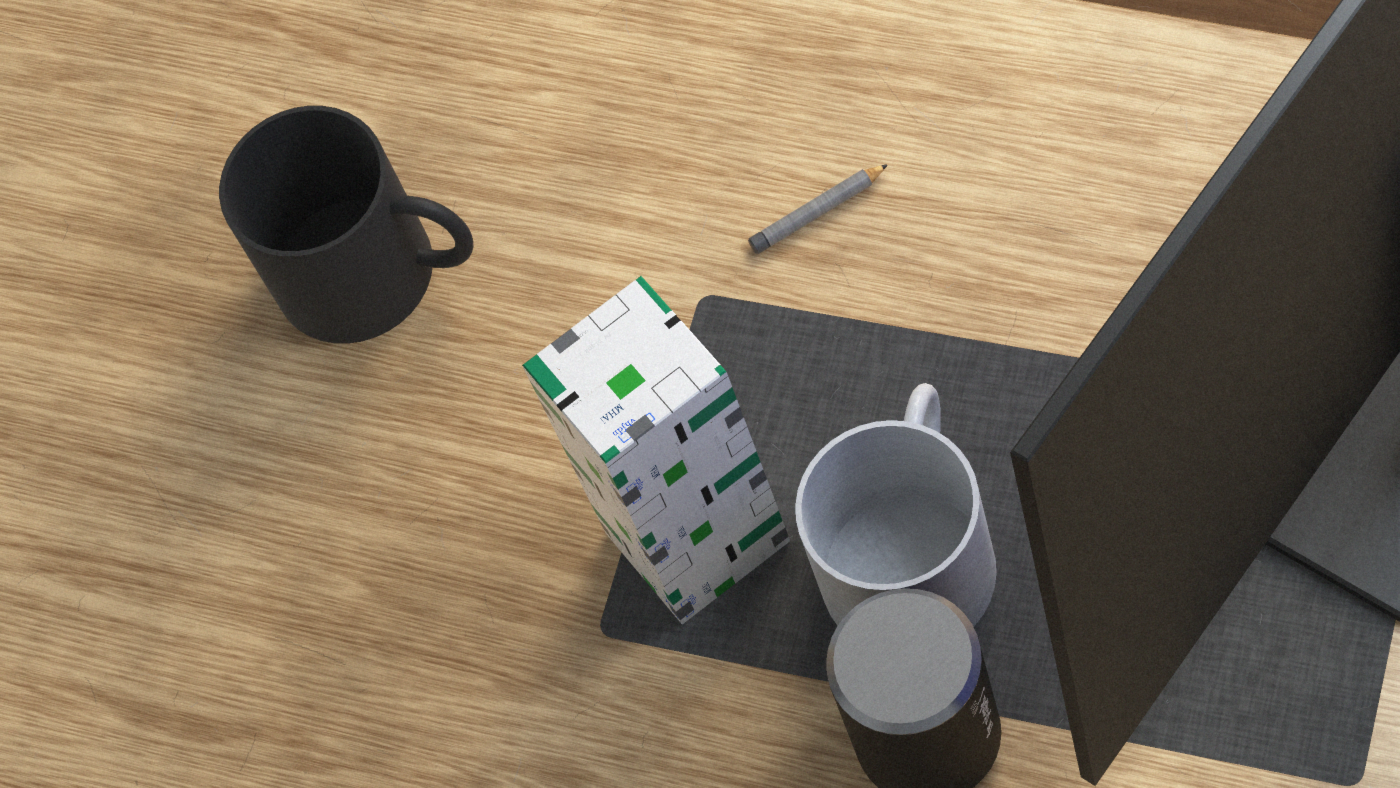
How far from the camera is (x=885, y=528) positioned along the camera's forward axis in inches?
68.69

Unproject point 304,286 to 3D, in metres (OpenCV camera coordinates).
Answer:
(-0.210, -0.057, 1.794)

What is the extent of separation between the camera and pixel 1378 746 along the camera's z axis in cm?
165.3

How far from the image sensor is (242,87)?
1939 mm

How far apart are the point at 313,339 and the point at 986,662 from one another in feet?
1.384

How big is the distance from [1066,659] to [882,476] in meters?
0.329

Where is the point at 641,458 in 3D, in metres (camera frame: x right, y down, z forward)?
(-0.027, 0.030, 1.585)

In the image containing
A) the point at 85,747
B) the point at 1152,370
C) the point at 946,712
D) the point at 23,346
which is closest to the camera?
the point at 1152,370

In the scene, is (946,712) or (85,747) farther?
(85,747)

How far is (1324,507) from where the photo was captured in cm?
170.2

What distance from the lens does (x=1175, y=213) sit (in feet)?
5.905

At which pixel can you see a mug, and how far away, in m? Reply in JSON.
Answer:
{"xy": [896, 514], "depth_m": 1.747}

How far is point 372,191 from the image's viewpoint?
73.82 inches

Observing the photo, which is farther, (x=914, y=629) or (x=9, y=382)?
(x=9, y=382)

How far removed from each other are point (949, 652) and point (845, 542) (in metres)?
0.163

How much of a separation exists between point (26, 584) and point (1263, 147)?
2.679ft

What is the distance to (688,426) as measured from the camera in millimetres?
1592

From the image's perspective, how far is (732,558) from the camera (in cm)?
172.6

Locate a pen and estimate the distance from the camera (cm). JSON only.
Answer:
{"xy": [814, 209], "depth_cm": 182.8}
